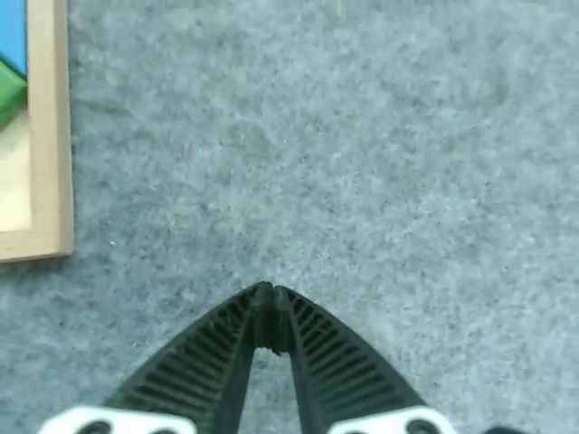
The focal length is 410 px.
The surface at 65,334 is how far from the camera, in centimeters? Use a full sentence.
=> From where the picture was taken, the surface at 65,334 is about 13.2 centimeters away.
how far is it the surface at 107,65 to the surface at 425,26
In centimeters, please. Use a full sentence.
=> The direct distance between the surface at 107,65 and the surface at 425,26 works out to 11.5 centimeters.
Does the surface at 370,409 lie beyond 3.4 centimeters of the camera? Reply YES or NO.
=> YES
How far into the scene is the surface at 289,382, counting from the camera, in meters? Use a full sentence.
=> Looking through the camera, the surface at 289,382 is about 0.130 meters away.
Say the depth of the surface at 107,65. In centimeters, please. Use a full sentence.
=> The z-distance from the camera to the surface at 107,65 is 14.6 centimeters.
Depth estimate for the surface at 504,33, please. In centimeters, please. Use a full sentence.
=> The camera sees the surface at 504,33 at a depth of 14.7 centimeters.
